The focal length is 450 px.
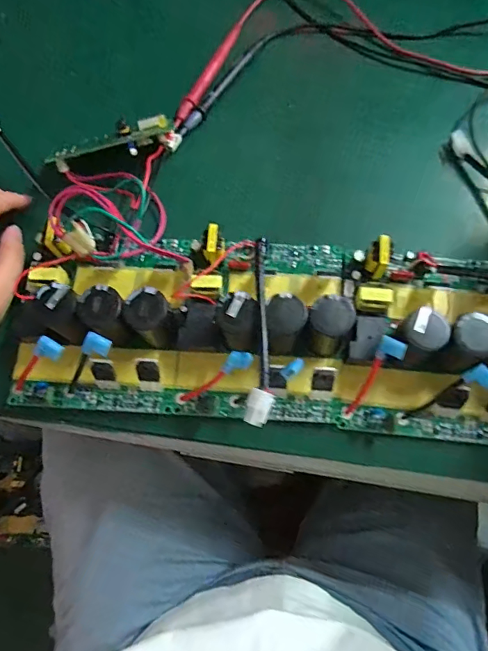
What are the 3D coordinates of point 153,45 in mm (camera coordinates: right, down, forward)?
(-122, -380, 617)

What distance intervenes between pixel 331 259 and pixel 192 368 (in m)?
0.139

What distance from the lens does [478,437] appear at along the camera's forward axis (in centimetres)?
31.8

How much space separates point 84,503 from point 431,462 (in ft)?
1.103

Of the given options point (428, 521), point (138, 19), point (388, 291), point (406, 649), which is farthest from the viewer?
point (138, 19)

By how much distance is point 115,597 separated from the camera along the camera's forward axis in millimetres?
419

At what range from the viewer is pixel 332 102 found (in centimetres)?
42.7

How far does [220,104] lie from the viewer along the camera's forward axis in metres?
0.416

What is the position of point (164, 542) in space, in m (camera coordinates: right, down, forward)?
(-0.080, 0.216, 0.454)

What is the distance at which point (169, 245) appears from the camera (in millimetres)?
369

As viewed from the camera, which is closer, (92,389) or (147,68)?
(92,389)

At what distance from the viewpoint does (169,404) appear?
13.06 inches

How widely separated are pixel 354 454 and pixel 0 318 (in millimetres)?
287

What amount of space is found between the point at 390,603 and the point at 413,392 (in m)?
0.261

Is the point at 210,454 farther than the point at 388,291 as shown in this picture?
Yes

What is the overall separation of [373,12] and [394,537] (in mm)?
554

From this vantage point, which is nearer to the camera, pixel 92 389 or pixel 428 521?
pixel 92 389

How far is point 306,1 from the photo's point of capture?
0.451 metres

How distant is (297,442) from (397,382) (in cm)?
8.5

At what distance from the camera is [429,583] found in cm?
45.9

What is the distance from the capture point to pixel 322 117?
1.416ft

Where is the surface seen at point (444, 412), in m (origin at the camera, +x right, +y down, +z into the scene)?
(0.143, 0.062, 0.324)

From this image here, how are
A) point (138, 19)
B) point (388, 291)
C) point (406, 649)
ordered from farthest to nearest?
point (138, 19)
point (406, 649)
point (388, 291)
